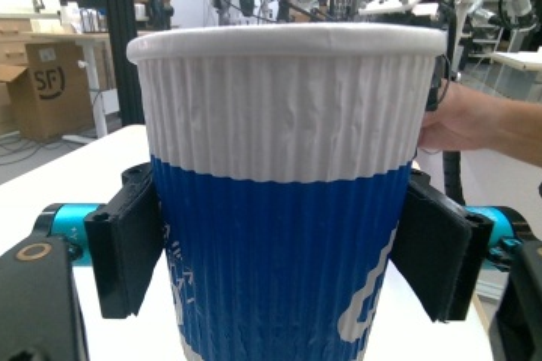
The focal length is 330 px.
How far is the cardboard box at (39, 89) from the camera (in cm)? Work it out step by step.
Actual size ~ 60.0 cm
Opposite edges: (31, 44), (49, 138)
Apparent size = sqrt((49 - 31)**2 + (138 - 44)**2) = 96 px
Depth = focal length * actual size / apparent size = 330 * 60.0 / 96 = 206.2 cm
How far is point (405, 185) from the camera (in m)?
0.078
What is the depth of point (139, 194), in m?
0.082
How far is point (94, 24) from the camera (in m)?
1.972
